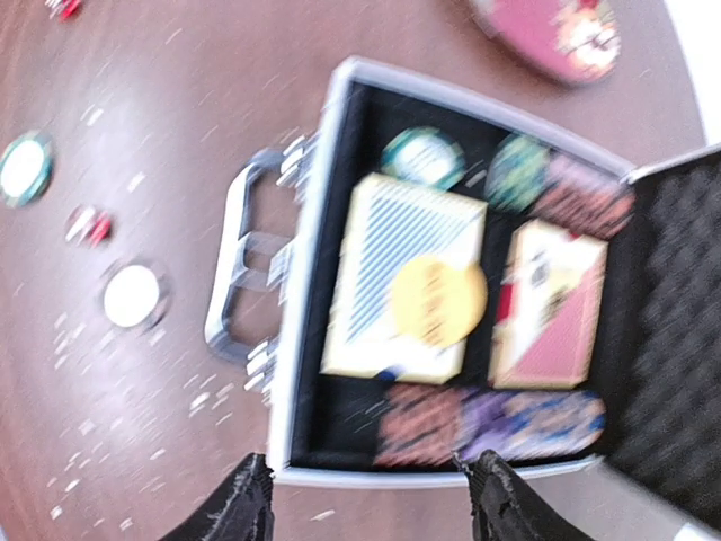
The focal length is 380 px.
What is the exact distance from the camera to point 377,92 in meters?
0.179

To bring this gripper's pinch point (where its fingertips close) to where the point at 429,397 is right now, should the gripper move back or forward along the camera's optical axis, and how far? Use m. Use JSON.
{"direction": "forward", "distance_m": 0.084}

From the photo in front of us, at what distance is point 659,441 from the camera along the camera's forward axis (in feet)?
0.541

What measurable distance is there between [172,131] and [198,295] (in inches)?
3.53

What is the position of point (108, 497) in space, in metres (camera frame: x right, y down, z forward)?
(-0.155, 0.138, 0.165)

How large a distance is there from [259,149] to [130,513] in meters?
0.230

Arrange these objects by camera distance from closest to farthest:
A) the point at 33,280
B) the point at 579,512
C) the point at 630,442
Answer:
the point at 33,280, the point at 630,442, the point at 579,512

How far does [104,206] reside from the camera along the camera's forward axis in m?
0.170

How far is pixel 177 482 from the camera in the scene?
177 millimetres

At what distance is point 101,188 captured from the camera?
6.66 inches

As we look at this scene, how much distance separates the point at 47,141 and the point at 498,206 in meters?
0.262

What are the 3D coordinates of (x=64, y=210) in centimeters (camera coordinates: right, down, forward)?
(-16.6, -3.2, 16.3)

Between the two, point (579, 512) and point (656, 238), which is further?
point (579, 512)

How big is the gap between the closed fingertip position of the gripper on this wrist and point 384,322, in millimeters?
91

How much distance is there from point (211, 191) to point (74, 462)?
0.183m

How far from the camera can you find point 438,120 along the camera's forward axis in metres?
0.193

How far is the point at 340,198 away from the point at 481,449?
141mm

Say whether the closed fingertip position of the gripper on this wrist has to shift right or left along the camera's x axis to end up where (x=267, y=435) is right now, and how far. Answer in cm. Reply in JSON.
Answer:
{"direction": "left", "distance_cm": 5.5}

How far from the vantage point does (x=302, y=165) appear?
16.9 cm

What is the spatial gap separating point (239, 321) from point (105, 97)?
152 millimetres

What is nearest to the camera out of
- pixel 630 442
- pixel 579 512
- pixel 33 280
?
pixel 33 280

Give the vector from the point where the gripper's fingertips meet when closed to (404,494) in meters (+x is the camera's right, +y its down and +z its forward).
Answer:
(0.022, 0.086, 0.117)

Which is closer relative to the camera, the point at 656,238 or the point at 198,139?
the point at 198,139

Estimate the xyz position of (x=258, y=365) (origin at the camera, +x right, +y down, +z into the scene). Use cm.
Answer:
(-4.8, 4.4, 16.3)

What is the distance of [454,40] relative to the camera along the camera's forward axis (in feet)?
0.718

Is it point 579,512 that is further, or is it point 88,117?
point 579,512

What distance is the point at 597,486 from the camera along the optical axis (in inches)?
9.89
